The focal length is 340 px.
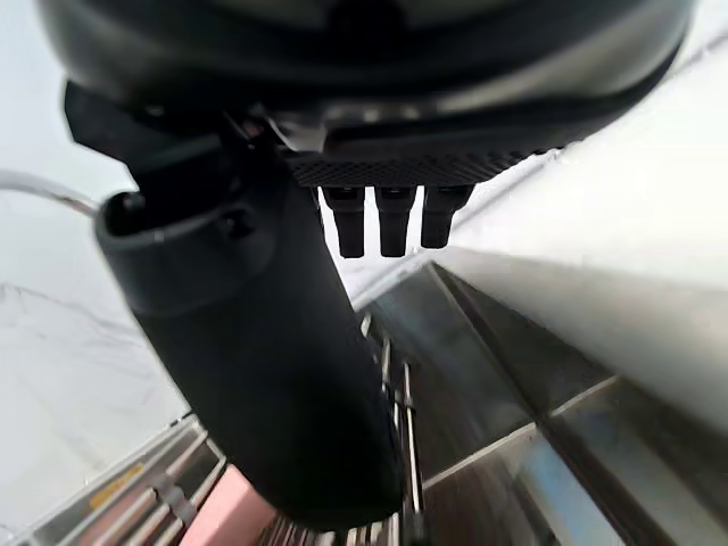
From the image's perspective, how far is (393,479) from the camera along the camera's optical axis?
8.5 centimetres

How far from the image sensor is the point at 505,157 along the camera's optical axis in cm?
6.4

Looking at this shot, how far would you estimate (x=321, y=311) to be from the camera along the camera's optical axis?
0.06 m

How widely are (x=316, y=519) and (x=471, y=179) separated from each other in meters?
0.09

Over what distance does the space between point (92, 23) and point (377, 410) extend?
0.264ft

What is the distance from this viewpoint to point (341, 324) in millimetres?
68

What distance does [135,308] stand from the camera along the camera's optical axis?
5.3 cm

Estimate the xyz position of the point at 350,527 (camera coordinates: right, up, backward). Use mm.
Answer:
(-4, -63, -86)

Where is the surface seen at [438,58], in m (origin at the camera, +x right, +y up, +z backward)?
(0.009, 0.028, -0.044)

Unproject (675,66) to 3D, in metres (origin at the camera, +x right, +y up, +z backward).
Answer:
(0.404, 0.275, -0.440)

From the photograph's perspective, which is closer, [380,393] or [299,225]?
[299,225]

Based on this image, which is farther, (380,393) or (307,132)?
(380,393)

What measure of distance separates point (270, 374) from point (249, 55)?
4.9 centimetres

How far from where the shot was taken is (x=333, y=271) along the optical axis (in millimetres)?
67

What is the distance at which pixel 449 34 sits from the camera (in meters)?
0.04

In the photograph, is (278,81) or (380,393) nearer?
(278,81)

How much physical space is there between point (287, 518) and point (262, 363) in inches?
1.83

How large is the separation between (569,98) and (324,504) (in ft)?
0.31

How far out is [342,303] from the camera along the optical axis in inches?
2.72

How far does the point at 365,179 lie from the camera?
7.7 centimetres

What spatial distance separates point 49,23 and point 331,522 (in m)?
0.11
